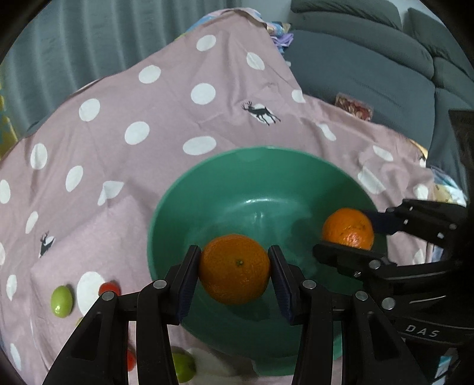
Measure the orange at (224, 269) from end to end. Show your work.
True size ≈ 4.1 cm
Edge pixels: (198, 269), (270, 269)
Apparent size = 270 − 198 = 72 px
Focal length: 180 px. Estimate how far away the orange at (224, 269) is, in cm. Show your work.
Distance = focal length × true size / apparent size = 180 × 4.1 / 72 = 10.2 cm
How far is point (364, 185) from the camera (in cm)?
27.3
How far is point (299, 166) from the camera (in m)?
0.206
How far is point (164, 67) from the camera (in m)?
0.397
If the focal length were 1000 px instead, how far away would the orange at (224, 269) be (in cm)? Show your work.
Distance = focal length × true size / apparent size = 1000 × 4.1 / 72 = 56.9 cm
